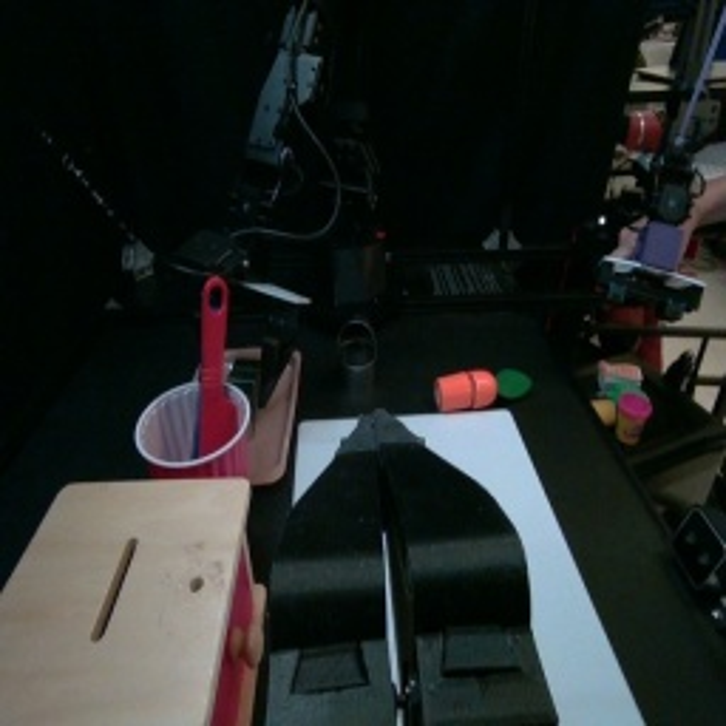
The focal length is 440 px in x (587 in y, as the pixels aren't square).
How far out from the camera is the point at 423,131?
2.739ft

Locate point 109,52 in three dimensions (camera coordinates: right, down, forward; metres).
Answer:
(-0.439, -0.412, 0.746)

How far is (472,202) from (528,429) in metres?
0.46

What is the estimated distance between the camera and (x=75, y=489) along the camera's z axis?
1.108 feet

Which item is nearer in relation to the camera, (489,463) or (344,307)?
(489,463)

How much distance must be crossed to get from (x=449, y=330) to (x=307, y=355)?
0.23 meters

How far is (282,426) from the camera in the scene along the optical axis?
21.97 inches

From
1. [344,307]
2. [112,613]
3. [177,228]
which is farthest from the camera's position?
[177,228]

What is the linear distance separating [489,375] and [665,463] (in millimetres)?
427

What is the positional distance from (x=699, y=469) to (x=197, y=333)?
90.7 centimetres

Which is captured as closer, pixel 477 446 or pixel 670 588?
pixel 670 588

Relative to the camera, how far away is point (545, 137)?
2.803 feet

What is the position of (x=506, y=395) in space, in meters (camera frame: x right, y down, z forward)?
(0.191, 0.025, 0.585)

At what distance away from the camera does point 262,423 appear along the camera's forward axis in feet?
1.85

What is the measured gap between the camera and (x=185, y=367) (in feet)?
2.15

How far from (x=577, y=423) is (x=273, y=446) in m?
0.39

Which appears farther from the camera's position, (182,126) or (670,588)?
(182,126)

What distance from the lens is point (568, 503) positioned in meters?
0.47

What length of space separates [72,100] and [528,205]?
844mm

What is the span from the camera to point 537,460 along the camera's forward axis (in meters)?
0.52

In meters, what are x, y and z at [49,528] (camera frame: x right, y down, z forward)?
(-0.227, 0.086, 0.313)

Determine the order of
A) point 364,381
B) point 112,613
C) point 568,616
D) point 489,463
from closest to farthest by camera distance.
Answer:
point 112,613 → point 568,616 → point 489,463 → point 364,381

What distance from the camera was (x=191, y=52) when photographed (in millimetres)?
766
